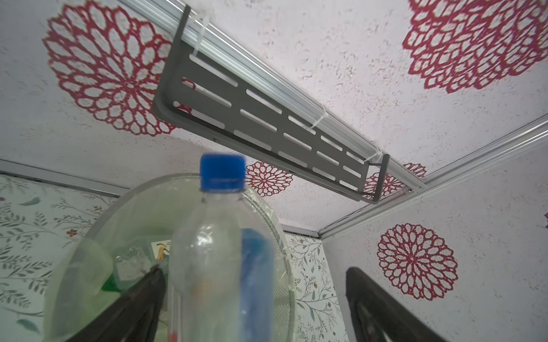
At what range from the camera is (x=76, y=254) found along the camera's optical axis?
0.545ft

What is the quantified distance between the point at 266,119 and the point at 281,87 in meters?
0.051

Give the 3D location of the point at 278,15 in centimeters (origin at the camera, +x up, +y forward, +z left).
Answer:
(18.7, 24.8, -2.3)

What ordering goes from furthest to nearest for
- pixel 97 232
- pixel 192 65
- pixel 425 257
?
1. pixel 425 257
2. pixel 192 65
3. pixel 97 232

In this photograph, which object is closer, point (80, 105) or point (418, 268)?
point (80, 105)

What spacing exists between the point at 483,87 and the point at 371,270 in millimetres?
580

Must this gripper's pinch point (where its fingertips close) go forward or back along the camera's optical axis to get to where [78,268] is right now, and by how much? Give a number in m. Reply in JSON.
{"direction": "forward", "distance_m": 0.071}

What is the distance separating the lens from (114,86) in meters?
0.304

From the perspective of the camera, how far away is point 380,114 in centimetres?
38.8

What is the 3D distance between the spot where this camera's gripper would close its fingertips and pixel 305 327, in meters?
0.609

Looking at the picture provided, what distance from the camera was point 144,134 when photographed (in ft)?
1.251

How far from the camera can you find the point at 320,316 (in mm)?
601

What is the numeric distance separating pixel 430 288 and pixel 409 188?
270mm

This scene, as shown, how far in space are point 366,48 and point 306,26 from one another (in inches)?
4.02

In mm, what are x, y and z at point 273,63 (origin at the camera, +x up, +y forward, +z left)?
(150, 288, -18)

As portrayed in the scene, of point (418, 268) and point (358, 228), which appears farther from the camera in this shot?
point (358, 228)

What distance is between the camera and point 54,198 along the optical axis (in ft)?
1.301

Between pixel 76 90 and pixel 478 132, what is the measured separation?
823 mm

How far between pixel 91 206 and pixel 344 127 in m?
0.568

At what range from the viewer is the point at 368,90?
1.133ft

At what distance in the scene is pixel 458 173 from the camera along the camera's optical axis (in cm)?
54.1

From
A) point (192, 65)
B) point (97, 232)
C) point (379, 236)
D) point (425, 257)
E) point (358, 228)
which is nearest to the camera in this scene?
point (97, 232)

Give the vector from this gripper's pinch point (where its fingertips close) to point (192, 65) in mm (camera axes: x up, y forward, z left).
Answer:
(171, 141, 84)

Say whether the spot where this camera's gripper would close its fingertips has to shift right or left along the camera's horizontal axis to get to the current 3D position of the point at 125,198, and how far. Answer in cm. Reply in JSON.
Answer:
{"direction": "left", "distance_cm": 14.5}

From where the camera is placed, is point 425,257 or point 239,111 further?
point 425,257

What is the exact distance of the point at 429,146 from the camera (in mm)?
482

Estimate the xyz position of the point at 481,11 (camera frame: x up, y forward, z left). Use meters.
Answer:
(0.206, 0.267, -0.309)
